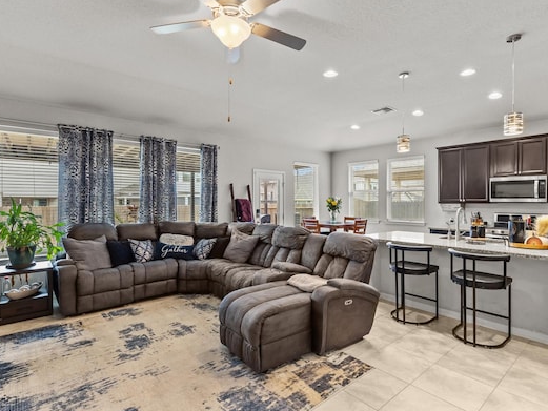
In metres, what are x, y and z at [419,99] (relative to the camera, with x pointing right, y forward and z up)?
(2.04, 4.44, 1.49)

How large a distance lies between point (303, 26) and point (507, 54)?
2.01 metres

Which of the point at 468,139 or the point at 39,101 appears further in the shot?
the point at 468,139

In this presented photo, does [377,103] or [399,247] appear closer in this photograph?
[399,247]

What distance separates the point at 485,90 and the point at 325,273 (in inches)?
123

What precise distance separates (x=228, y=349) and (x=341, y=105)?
3.68 m

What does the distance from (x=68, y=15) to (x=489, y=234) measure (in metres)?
5.95

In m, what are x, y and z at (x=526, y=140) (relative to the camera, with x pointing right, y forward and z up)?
(3.94, 4.87, 1.02)

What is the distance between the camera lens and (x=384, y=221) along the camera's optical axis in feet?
23.9

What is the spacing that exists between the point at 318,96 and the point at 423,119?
2.13 meters

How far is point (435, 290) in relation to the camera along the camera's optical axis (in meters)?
3.64

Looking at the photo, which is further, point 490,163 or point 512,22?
point 490,163

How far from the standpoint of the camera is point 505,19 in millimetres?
2383

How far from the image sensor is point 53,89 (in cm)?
411

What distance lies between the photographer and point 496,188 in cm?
517

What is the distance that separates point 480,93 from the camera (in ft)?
13.4

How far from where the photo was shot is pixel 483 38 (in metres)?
2.69

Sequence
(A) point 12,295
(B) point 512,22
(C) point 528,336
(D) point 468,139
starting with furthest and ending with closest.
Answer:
(D) point 468,139
(A) point 12,295
(C) point 528,336
(B) point 512,22

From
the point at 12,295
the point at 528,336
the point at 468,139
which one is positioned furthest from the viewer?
the point at 468,139

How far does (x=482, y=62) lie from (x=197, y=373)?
155 inches

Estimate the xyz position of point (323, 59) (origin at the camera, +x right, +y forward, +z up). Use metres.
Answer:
(0.51, 3.28, 1.50)

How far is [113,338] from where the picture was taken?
328cm

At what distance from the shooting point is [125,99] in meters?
4.51
